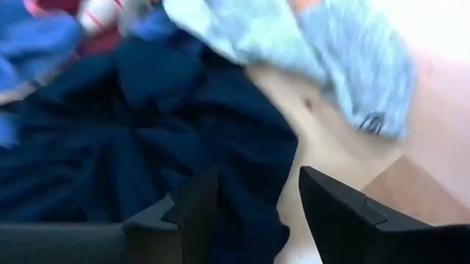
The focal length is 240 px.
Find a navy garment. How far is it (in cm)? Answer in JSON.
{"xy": [152, 116], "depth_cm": 12.5}
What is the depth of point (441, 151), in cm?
10.2
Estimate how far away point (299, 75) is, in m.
0.13
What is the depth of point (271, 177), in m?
0.12
